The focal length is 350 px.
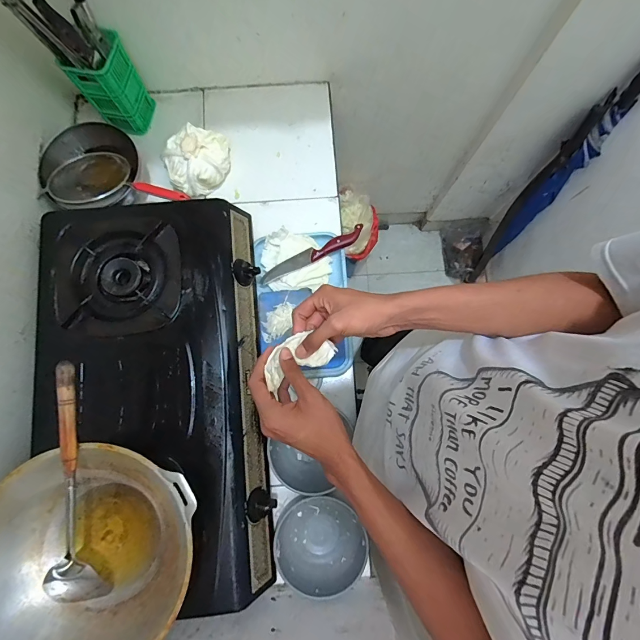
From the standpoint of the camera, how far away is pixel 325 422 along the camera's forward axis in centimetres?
39.2

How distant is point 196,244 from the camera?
65.4cm

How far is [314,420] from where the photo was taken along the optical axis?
1.281 feet

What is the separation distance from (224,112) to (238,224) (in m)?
0.380

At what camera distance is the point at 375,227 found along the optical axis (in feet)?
4.201

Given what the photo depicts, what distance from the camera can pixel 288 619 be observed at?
56.7cm

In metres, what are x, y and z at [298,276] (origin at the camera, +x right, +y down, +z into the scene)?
(-0.045, -0.092, 0.738)

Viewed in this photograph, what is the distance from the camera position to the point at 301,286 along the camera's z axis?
74.8cm

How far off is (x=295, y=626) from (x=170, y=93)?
1.117 m

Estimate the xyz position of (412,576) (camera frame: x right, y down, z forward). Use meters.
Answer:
(0.093, 0.259, 0.355)

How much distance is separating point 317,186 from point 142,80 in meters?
0.476

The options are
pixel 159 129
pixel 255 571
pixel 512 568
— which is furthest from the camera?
pixel 159 129

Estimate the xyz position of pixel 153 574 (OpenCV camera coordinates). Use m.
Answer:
(-0.243, 0.371, 0.512)

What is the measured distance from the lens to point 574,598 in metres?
0.190

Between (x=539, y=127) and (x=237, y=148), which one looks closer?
(x=237, y=148)

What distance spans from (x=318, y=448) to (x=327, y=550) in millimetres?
399

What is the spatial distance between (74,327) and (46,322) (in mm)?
55

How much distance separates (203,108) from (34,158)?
384 mm

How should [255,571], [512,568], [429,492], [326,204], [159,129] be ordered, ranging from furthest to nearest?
[159,129]
[326,204]
[255,571]
[429,492]
[512,568]

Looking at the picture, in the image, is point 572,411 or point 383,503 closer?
point 572,411

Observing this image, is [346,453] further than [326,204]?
No

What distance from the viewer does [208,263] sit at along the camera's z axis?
648mm

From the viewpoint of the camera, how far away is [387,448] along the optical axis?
474 mm
